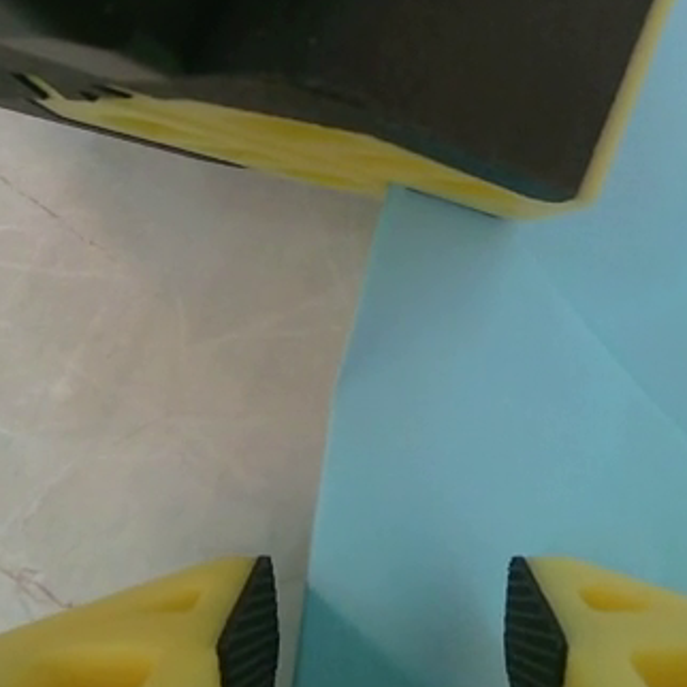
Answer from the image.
- the blue paper located at 636,385 lateral side vs the fingertips: Right.
- fingers-to-blue paper located at 636,385 vertical offset, tool frame: 4 millimetres up.
